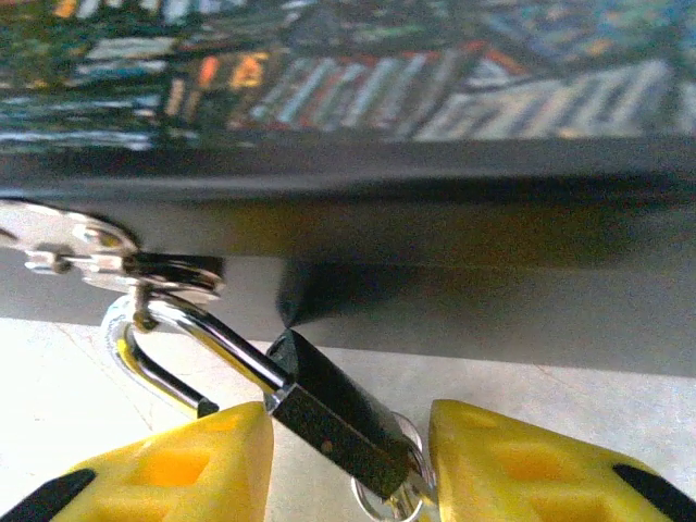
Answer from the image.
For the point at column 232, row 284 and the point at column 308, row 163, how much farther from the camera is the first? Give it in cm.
around 3.7 cm
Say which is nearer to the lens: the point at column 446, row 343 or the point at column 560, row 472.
the point at column 560, row 472
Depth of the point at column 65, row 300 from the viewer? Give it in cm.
around 10.8 cm
